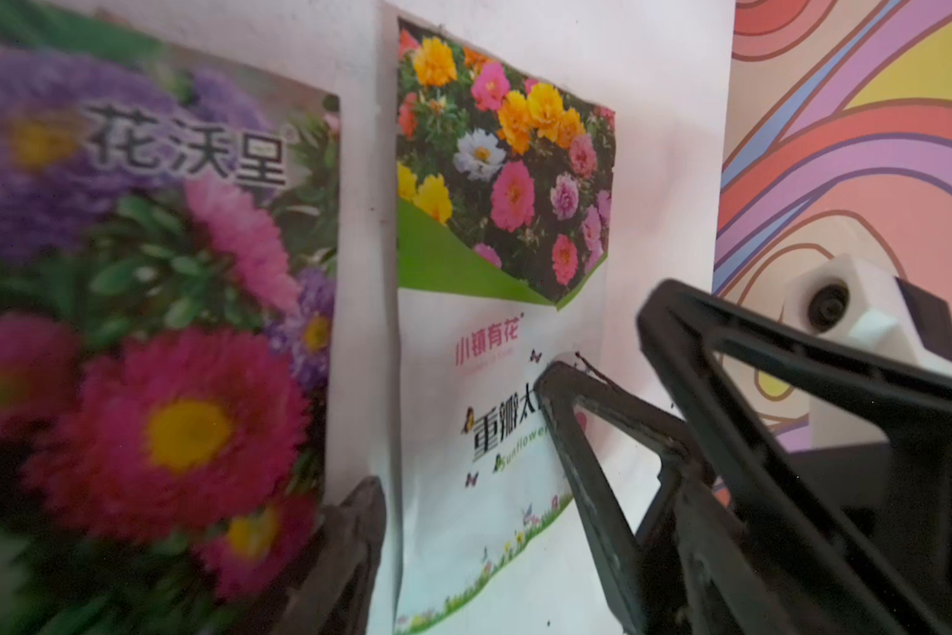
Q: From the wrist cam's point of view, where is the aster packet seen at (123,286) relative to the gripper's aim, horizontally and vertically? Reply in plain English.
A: 63 mm to the left and 56 mm up in the gripper's frame.
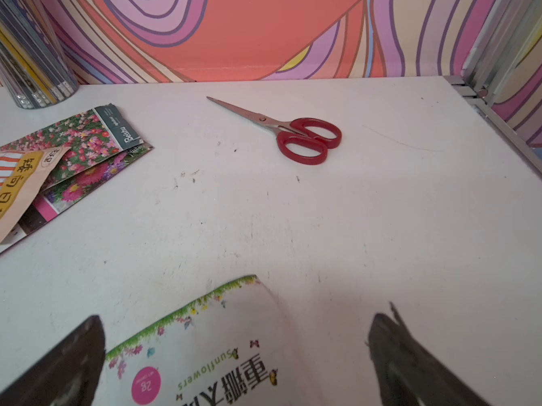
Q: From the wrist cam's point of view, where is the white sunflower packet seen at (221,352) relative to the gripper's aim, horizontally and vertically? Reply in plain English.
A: 11 mm to the left and 67 mm down in the gripper's frame.
